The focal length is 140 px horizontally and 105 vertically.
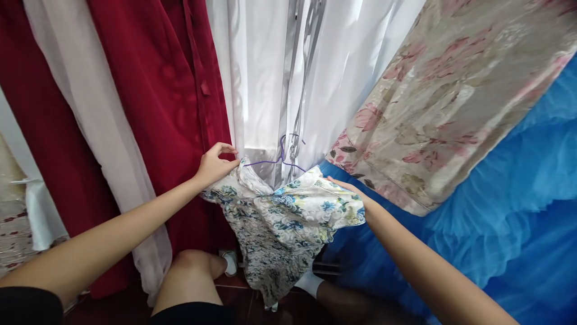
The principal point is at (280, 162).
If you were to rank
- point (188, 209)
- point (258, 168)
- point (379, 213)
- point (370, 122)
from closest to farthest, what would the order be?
1. point (379, 213)
2. point (370, 122)
3. point (188, 209)
4. point (258, 168)

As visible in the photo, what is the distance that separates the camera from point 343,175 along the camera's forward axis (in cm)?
58.5

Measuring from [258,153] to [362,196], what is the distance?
55.1cm

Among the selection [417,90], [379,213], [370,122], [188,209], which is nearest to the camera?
[379,213]

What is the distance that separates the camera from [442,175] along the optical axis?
11.56 inches

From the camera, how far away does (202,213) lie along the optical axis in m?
0.65

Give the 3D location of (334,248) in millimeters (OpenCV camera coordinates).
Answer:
(231, 488, 617)

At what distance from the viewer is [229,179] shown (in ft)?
1.31

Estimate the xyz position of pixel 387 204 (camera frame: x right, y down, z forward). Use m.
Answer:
(0.286, 0.148, 0.385)

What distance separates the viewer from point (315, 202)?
0.34 metres

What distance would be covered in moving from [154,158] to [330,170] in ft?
1.96

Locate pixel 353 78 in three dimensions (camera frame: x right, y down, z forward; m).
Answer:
(0.296, -0.446, 0.580)

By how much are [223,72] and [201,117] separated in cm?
34.6

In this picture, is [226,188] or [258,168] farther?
[258,168]

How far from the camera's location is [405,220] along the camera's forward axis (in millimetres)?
357

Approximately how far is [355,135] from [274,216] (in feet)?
1.55

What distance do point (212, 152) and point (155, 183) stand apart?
0.23 metres

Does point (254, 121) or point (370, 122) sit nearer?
point (370, 122)

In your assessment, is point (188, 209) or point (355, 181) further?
point (188, 209)

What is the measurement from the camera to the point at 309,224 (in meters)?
0.36

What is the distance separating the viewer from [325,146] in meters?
0.71

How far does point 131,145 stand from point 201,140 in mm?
161

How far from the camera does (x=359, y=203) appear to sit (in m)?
0.32
